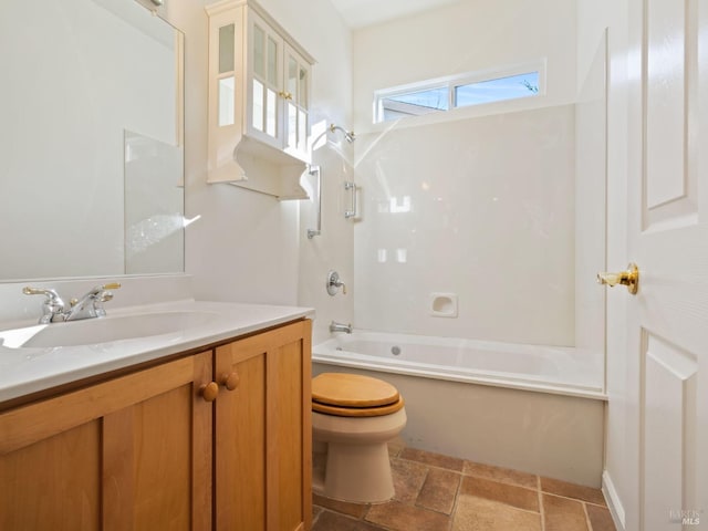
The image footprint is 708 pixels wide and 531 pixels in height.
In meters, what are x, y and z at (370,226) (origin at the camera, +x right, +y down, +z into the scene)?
(0.13, -0.33, 2.92)

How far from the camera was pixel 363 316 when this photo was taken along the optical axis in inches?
115

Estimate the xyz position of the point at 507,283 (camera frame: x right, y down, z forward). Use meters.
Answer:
(1.09, 0.13, 2.50)

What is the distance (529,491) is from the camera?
1.55 meters

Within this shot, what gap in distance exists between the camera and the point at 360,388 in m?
1.59

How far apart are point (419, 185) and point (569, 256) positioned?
1152mm

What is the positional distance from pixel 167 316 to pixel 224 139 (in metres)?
0.76

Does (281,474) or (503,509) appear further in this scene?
(503,509)

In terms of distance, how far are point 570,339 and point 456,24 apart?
7.90 feet

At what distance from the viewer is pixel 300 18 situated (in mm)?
2195

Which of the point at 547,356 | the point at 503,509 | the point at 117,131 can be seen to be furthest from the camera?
the point at 547,356

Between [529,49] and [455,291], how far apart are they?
1771 mm

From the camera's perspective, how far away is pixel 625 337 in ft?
4.16

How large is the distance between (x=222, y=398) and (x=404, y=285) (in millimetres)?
2113

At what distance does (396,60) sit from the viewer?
2.83 m

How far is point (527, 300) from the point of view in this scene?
96.2 inches

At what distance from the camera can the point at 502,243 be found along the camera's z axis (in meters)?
2.51

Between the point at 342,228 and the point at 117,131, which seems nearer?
the point at 117,131

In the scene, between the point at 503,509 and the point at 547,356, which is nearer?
the point at 503,509

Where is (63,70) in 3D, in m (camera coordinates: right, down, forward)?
(-0.86, -0.58, 1.04)

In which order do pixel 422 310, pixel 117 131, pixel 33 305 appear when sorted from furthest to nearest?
1. pixel 422 310
2. pixel 117 131
3. pixel 33 305

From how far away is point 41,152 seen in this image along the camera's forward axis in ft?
3.25

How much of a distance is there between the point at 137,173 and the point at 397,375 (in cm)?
153
